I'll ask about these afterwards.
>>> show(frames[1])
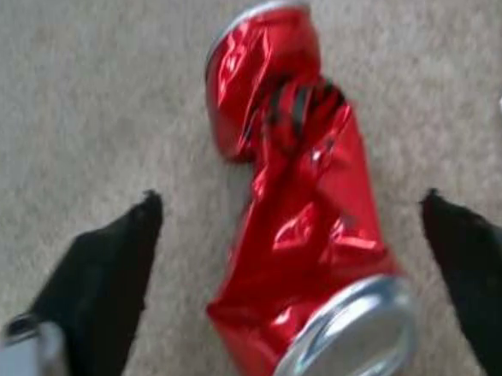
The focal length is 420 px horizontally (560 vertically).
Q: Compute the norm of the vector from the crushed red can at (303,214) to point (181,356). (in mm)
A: 63 millimetres
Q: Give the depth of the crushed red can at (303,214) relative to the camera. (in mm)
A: 143 millimetres
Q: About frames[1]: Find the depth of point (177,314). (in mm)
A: 166 millimetres
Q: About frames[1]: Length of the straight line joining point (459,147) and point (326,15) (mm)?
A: 88 millimetres
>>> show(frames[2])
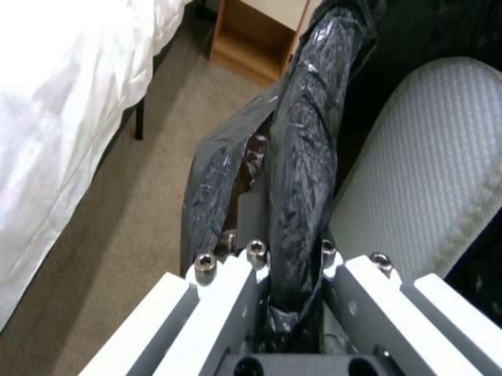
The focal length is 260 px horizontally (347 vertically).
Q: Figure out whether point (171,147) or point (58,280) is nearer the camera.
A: point (58,280)
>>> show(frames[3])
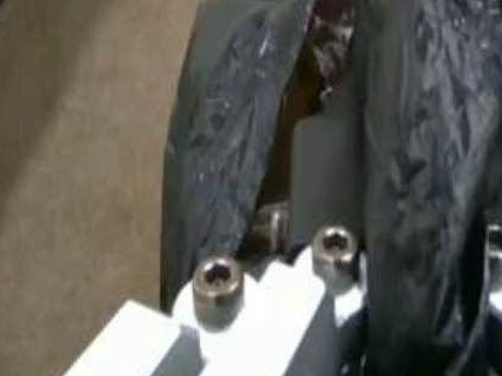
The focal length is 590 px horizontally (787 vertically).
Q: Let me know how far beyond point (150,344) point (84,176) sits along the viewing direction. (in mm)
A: 658 millimetres
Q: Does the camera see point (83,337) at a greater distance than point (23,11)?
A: no
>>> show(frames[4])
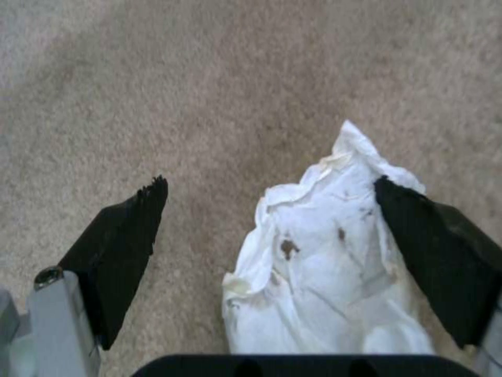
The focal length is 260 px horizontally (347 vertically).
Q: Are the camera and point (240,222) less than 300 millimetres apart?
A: yes
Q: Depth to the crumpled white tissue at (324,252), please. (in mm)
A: 112 millimetres
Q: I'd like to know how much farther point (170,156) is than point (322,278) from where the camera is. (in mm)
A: 43 millimetres
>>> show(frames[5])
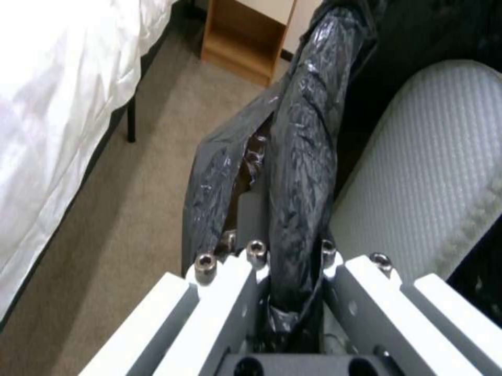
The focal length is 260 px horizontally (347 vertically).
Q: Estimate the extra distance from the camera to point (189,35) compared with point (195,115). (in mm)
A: 326 millimetres
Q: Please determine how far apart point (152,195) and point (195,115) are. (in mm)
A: 379 millimetres
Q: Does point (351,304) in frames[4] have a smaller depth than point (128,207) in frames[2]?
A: yes
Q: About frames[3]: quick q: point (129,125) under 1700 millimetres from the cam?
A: yes
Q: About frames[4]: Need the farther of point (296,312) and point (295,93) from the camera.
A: point (295,93)
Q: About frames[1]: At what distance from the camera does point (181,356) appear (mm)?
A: 158 millimetres
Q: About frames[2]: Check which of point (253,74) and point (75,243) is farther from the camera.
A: point (253,74)
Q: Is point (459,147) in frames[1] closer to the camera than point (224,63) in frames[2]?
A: yes
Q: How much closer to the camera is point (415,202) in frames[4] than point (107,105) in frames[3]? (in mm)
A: 696 millimetres
